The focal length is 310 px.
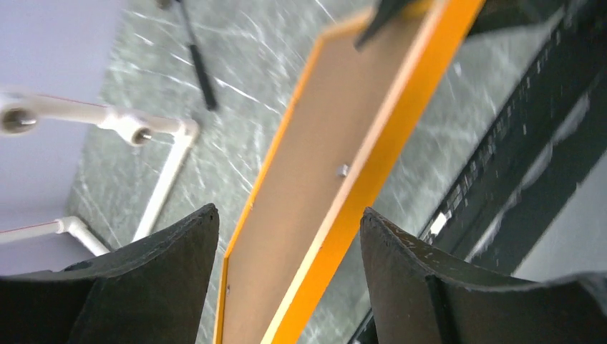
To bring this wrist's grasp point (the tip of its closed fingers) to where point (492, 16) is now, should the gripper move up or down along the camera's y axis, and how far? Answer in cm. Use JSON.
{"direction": "up", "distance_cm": 10.6}

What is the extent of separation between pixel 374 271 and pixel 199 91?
21.37 inches

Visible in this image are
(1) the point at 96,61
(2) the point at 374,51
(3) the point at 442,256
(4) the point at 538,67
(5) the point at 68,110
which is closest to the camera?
(3) the point at 442,256

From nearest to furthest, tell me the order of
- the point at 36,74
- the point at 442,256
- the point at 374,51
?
1. the point at 442,256
2. the point at 374,51
3. the point at 36,74

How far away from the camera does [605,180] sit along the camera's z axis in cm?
36.8

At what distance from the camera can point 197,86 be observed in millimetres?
577

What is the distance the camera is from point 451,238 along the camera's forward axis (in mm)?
438

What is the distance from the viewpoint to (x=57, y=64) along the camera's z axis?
1.924ft

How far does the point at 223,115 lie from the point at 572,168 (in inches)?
20.49

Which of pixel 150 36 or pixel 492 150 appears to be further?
pixel 150 36

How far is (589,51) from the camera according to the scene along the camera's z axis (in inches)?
14.39

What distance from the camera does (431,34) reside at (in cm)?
17.7

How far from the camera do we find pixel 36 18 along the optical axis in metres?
0.53

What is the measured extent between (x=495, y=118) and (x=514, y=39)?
0.332 feet

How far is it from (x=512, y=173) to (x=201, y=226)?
0.43m

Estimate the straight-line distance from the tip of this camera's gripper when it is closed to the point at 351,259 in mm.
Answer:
377

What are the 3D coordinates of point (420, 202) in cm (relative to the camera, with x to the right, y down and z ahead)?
(17.2, 4.2, 45.0)

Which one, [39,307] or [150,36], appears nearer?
[39,307]

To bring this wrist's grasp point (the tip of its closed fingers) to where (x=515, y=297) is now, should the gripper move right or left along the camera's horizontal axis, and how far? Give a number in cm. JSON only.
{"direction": "right", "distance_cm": 3.7}

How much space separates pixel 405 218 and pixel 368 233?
1.170ft

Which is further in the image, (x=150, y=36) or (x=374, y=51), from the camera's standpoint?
(x=150, y=36)

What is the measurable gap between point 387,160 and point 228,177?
42.0 cm

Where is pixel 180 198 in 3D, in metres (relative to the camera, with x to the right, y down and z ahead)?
(-0.242, 0.049, 0.612)

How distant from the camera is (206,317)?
24.18 inches

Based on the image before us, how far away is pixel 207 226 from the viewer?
12.8 cm

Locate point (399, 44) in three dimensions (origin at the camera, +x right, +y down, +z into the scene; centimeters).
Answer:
(7.3, -9.8, 23.2)

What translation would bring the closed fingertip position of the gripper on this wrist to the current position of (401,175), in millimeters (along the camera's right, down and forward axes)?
(152, -15, 307)
